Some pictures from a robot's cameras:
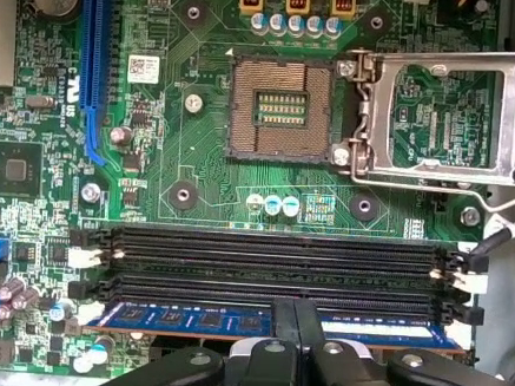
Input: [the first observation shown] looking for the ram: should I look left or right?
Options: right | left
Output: left
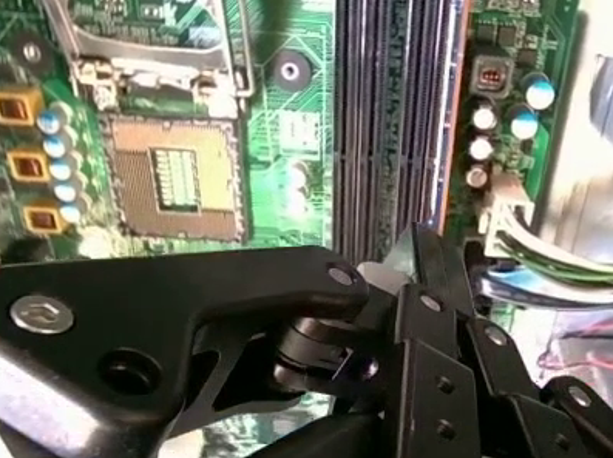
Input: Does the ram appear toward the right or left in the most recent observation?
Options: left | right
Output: right
